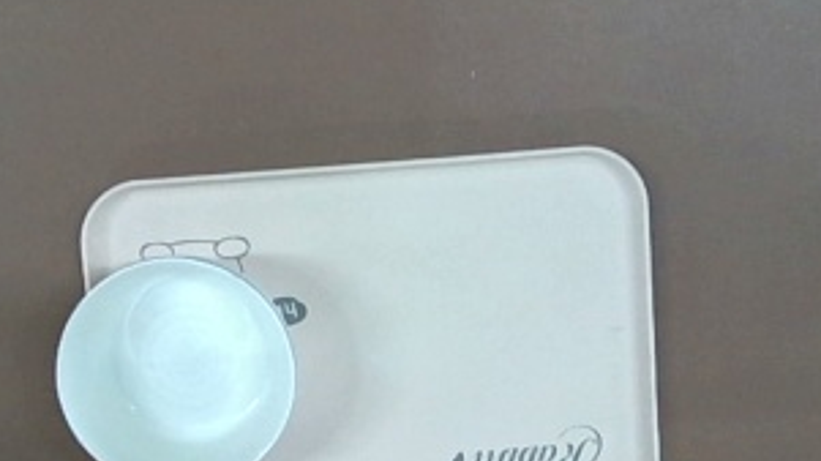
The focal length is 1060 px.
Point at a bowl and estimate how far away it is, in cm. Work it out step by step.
Position in the image: (181, 372)
Edge pixels: (55, 376), (293, 376)
Size in pixels = 293 - 55 = 238 px
Physical size ≈ 11.8 cm
Distance from the camera = focal length · physical size / size in pixels = 1060 · 11.8 / 238 = 52.6 cm
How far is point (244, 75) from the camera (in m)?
0.565
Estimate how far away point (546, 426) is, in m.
0.588
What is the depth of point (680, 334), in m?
0.584
